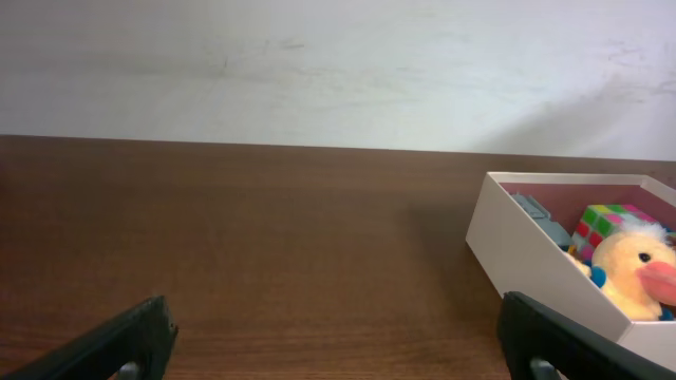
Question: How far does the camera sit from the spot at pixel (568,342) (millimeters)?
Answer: 68 millimeters

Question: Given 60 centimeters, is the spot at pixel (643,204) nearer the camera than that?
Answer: yes

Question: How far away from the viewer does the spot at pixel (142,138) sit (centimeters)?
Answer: 57.9 centimeters

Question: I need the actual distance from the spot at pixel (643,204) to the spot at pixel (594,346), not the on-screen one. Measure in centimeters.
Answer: 43.2 centimeters

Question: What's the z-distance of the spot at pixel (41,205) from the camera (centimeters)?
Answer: 40.7 centimeters

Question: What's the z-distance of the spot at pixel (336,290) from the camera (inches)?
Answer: 12.8 inches

